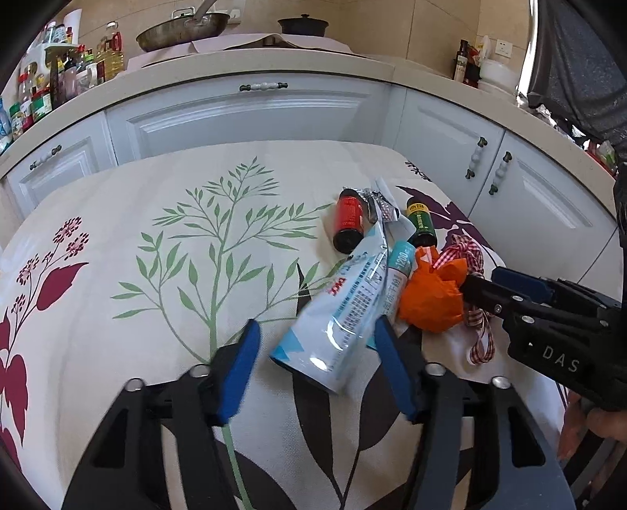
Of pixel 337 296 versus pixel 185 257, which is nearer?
pixel 337 296

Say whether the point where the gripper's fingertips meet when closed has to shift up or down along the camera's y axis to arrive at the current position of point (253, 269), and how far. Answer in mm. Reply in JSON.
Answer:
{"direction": "up", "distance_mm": 31}

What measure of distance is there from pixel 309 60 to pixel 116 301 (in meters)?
0.624

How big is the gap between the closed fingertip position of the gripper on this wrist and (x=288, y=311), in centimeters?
2.3

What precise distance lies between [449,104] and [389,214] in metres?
0.538

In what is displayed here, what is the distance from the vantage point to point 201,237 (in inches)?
7.19

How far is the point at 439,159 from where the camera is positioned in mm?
565

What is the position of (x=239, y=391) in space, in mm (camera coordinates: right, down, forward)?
(-29, 47, 77)

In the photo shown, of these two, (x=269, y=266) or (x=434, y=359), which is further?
(x=269, y=266)

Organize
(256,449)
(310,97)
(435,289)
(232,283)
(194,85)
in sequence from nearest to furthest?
(256,449), (435,289), (232,283), (194,85), (310,97)

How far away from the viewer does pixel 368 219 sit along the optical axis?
0.196 metres

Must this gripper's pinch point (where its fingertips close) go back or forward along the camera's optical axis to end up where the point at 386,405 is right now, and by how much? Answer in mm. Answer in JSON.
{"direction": "back", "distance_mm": 22}

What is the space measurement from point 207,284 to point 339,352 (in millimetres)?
99

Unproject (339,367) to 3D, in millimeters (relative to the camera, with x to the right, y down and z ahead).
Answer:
(11, 50, 109)

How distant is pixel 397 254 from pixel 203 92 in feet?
1.799

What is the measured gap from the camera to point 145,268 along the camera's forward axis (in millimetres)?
154

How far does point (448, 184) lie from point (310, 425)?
0.665 metres

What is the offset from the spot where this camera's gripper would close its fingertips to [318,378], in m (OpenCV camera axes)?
(0.001, 0.019, -0.027)

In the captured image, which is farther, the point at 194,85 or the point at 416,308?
the point at 194,85

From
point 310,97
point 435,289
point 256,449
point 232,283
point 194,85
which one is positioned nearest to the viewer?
point 256,449

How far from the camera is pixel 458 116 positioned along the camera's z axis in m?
0.451

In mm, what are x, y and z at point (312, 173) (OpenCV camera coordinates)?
(-5, -107, 274)

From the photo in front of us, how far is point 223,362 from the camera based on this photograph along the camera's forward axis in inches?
3.21

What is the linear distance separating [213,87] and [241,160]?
0.314 meters

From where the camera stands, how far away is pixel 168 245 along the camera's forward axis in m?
0.173

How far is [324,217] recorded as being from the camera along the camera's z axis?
213mm

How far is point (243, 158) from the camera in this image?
0.978 feet
